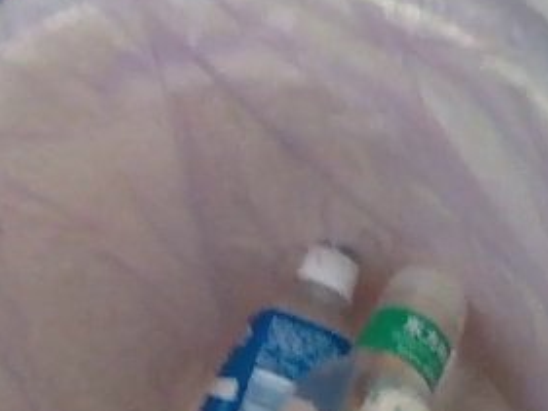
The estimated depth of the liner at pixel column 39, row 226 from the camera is 31.9cm.
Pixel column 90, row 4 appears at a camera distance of 26.0cm.
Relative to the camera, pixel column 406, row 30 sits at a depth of 24.1cm.
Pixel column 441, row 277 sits 38.5cm from the camera.
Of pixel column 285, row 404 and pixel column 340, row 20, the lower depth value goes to pixel column 340, row 20.
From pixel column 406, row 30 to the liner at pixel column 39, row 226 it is 17.3cm.
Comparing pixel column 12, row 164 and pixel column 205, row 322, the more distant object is pixel column 205, row 322.
